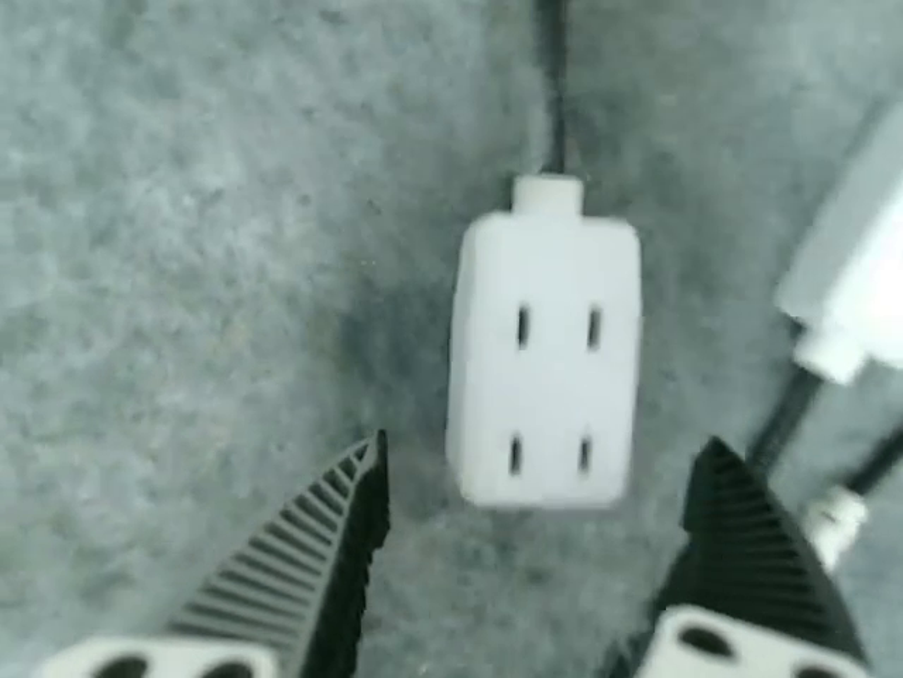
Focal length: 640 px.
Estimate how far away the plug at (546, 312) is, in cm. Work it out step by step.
Physical size ≈ 5.8 cm
Edges: (537, 507), (554, 175)
Apparent size = √((554 − 537)² + (507 − 175)²) = 332 px
Distance = focal length × physical size / apparent size = 640 × 5.8 / 332 = 11.2 cm
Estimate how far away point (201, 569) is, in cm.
12.8
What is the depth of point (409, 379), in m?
0.13
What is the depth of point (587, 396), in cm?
10.8
